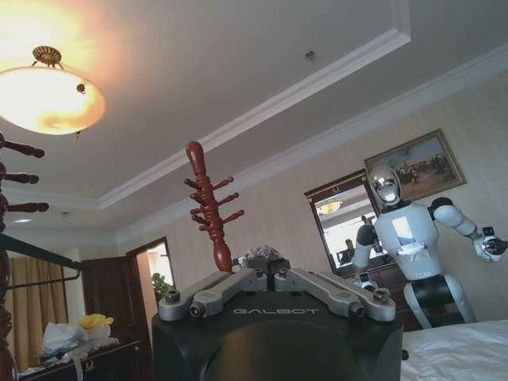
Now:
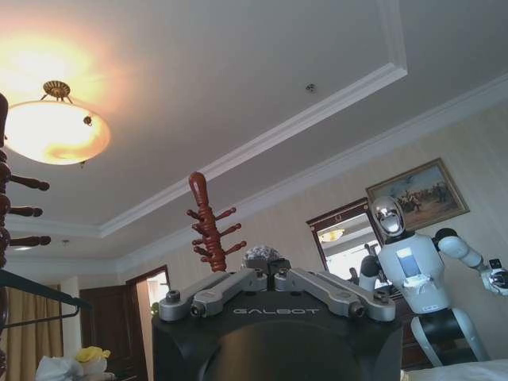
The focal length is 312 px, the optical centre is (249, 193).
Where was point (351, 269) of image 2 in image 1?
[347, 241]
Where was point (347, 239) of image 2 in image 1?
[344, 211]
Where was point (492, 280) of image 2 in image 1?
[484, 247]
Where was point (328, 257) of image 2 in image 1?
[325, 229]
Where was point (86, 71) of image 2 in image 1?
[77, 36]
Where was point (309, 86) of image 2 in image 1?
[309, 54]
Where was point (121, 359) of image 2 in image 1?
[124, 326]
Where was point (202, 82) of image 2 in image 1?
[198, 48]
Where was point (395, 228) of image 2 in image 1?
[392, 198]
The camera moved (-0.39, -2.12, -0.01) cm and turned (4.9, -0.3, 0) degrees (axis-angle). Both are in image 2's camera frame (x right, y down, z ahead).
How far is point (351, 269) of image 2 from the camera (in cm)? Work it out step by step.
In image 1: (347, 241)
Lens distortion: small
Corrected for the turn = (347, 241) rotated by (-4.9, 0.3, 0) degrees = (350, 269)
Disparity in x = 350 − 351 = -1 px, too small to triangulate
Depth ≈ 337.2 cm
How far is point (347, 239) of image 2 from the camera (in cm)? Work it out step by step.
In image 1: (344, 211)
Lens distortion: small
Corrected for the turn = (344, 211) rotated by (-4.9, 0.3, 0) degrees = (347, 238)
Disparity in y = 238 − 239 = -1 px, too small to triangulate
Depth ≈ 345.9 cm
